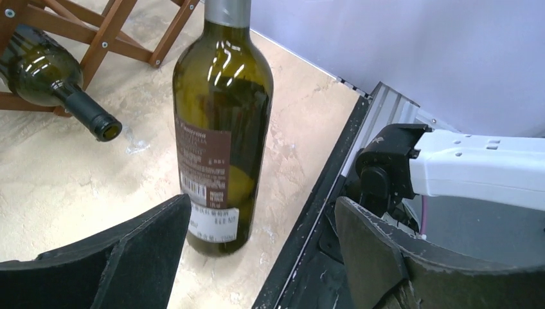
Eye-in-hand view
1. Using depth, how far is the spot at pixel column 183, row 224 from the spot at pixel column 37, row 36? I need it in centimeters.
32.4 centimeters
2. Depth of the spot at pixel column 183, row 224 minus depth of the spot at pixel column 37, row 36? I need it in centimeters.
-17.0 centimeters
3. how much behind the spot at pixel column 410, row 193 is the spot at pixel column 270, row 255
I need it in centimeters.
5.2 centimeters
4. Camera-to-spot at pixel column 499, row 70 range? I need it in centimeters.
47.5 centimeters
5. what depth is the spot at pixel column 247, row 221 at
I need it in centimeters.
27.2 centimeters
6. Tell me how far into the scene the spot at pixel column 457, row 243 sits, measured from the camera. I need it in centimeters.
43.4 centimeters
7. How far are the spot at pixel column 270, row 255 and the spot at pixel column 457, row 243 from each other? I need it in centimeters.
30.4 centimeters
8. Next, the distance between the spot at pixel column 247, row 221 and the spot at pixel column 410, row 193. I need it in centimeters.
18.4 centimeters
